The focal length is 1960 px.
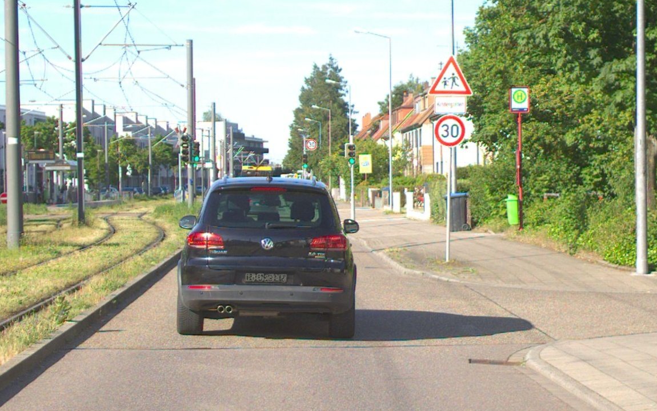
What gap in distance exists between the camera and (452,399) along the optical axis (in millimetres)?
14815

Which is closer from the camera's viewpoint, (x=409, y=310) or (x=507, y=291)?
(x=409, y=310)

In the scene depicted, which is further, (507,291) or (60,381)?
(507,291)

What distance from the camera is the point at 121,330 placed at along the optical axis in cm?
2075

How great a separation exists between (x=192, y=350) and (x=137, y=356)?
3.44 feet

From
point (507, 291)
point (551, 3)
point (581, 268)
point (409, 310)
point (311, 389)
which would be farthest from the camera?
point (551, 3)

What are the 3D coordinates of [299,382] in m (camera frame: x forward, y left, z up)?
(15.77, 0.23, -1.42)

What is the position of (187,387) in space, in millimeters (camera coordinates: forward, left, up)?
(15264, 1099, -1406)

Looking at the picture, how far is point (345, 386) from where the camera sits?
15.6m

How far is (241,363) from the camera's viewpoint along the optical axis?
1750 centimetres

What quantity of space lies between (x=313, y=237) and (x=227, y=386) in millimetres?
4142

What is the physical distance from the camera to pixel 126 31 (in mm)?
60811

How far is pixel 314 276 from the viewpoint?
19.2m

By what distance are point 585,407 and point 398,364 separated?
337cm

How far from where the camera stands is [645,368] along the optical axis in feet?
54.7

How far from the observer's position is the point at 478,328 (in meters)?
22.0

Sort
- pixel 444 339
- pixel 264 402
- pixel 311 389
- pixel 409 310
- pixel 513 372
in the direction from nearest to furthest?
pixel 264 402, pixel 311 389, pixel 513 372, pixel 444 339, pixel 409 310

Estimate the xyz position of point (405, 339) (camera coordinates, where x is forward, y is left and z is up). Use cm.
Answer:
(2047, -81, -139)

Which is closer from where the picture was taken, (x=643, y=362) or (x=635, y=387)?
(x=635, y=387)

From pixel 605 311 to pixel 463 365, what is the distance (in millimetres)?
7625

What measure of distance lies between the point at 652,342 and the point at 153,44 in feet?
141

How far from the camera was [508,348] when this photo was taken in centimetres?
1977

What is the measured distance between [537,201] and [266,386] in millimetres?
31609
